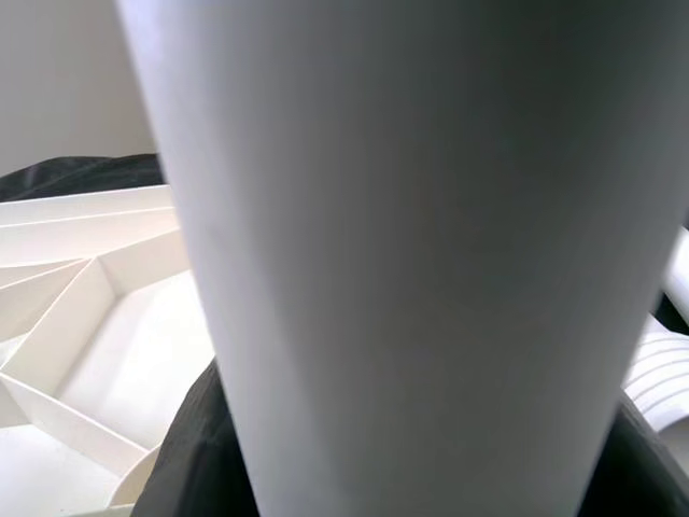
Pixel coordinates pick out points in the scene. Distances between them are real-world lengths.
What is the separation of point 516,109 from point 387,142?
0.012 meters

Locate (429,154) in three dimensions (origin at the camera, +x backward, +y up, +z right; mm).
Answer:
(-41, 9, 8)

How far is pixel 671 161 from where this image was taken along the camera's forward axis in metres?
0.045

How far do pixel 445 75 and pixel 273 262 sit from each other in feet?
0.085

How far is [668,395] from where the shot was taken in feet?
0.504

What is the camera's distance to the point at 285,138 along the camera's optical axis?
0.043 metres

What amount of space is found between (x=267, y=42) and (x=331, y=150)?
11 millimetres

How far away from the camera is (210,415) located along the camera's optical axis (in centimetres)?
6.4

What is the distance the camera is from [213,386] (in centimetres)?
6.9

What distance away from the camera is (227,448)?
0.062 metres

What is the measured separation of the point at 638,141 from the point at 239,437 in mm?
63

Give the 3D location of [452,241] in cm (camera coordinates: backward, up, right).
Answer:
(-4.4, 0.1, 1.1)

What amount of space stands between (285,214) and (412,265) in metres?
0.014

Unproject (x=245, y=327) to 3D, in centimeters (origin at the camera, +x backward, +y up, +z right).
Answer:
(-5.5, -1.0, -1.3)

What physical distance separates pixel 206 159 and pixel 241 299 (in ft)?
0.057

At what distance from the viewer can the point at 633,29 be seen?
3.9 cm

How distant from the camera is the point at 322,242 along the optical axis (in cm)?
4.6

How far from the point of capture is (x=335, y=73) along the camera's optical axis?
40mm
